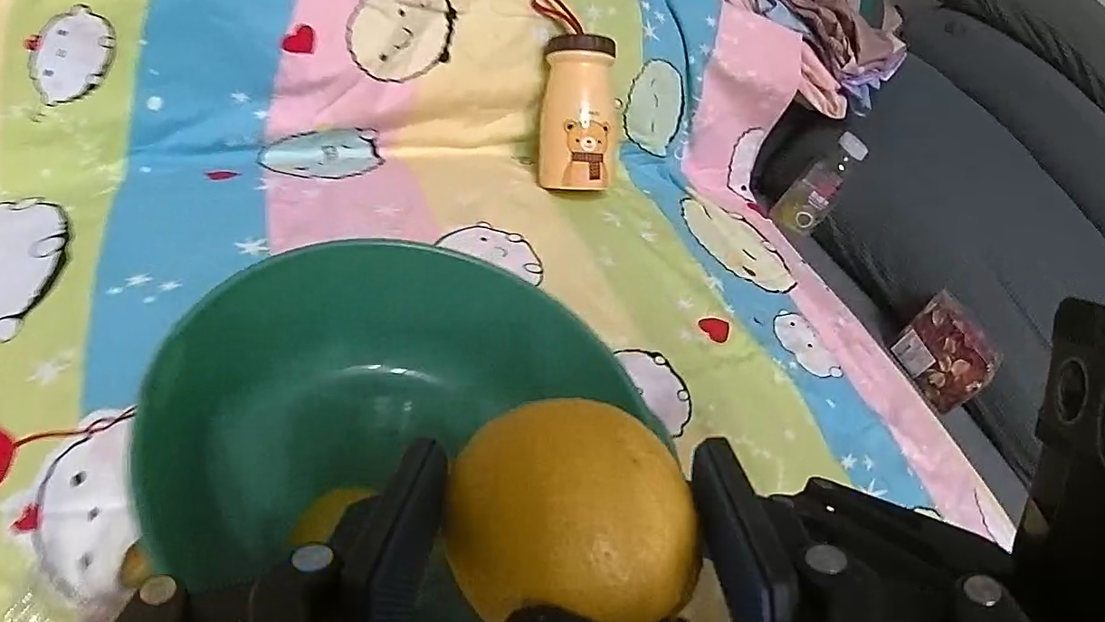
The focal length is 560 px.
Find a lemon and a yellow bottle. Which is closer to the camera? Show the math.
Lemon: at (566, 505), depth ≈ 9.3 cm
Yellow bottle: at (576, 113), depth ≈ 45.2 cm
Compare the depths: 9.3 < 45.2
Closer: lemon
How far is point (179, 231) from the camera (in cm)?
29.5
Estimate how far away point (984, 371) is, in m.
0.516
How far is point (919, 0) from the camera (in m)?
0.896
